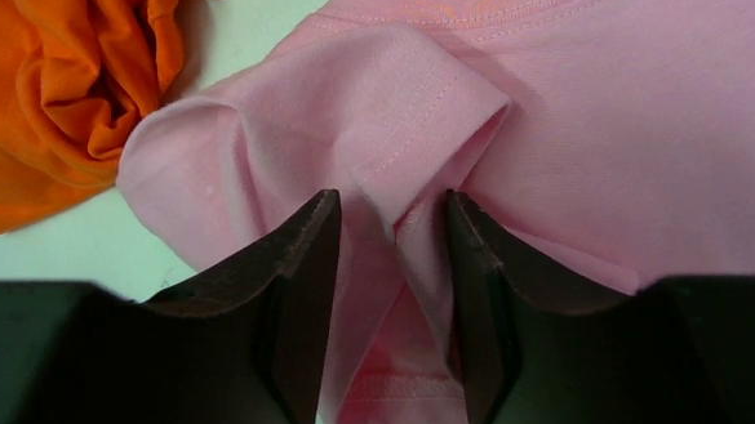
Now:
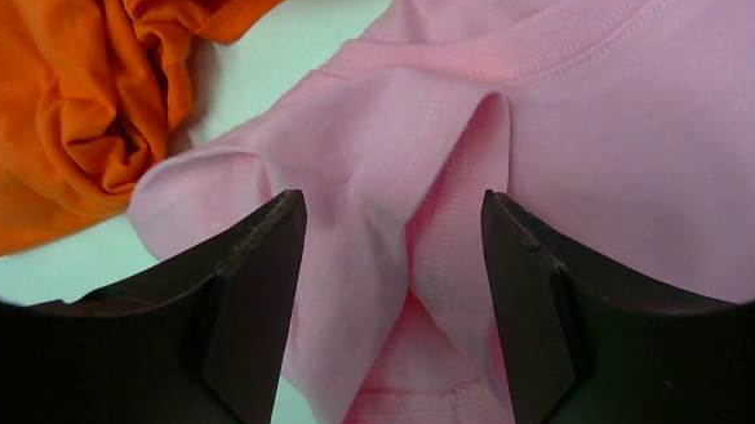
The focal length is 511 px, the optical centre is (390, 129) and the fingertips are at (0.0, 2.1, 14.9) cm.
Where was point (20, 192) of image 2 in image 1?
[7, 164]
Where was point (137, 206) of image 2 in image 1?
[125, 173]
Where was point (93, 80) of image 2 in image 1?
[73, 37]
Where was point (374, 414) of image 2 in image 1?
[381, 397]
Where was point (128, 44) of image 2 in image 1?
out of view
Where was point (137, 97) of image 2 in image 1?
[122, 55]
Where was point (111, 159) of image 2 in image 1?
[96, 122]
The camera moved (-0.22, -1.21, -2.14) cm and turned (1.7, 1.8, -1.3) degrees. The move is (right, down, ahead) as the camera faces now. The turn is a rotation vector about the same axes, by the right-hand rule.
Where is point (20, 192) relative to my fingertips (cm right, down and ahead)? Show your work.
Match in image 1: (7, 164)
Lens distortion: small
With the camera's turn undone = (7, 164) rotated by (-1.7, -1.8, 1.3) degrees = (-20, 171)
Shift in x = -20 - 20 = -40 px
Pixels from centre = -20 - 390 = -410 px
Depth = (focal length * move right - pixels from centre * move ahead) / shift = (511 * (-0.22) - (-410) * (-2.14)) / (-40) = (-112.42 - 877.4) / (-40) = -989.82 / (-40) = 24.7 cm
Right of the camera ~ -18.2 cm
Down from the camera ~ 3.1 cm
Offset = (right, down, depth) - fingertips = (-18.2, 3.1, 24.7) - (0.0, 2.1, 14.9) = (-18.2, 1.0, 9.8) cm
Is that point where the fingertips would close? no
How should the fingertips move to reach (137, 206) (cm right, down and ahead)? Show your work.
Match in image 1: (125, 173)
Lens distortion: small
With the camera's turn undone = (125, 173) rotated by (-1.7, -1.8, 1.3) degrees = (102, 183)
Shift in x = 102 - 137 = -35 px
Pixels from centre = 102 - 390 = -288 px
Depth = (focal length * move right - pixels from centre * move ahead) / shift = (511 * (-0.22) - (-288) * (-2.14)) / (-35) = (-112.42 - 616.32) / (-35) = -728.74 / (-35) = 20.8 cm
Right of the camera = (x - centre x) * depth / focal length = (137 - 390) * 20.8 / 511 = -10.3 cm
Down from the camera = (y - centre y) * depth / focal length = (206 - 129) * 20.8 / 511 = 3.1 cm
Offset = (right, down, depth) - fingertips = (-10.3, 3.1, 20.8) - (0.0, 2.1, 14.9) = (-10.3, 1.0, 5.9) cm
Is that point where the fingertips would close? no
